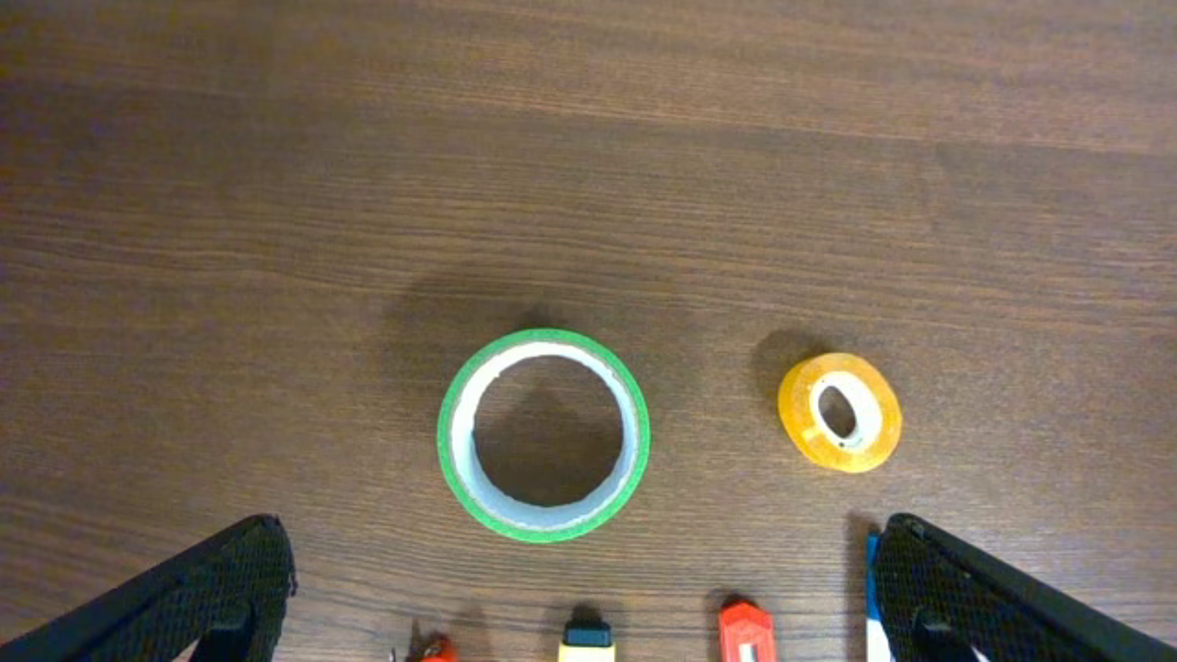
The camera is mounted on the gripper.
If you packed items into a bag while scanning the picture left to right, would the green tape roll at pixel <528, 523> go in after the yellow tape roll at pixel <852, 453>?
no
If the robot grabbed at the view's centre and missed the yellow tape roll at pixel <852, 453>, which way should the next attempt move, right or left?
right
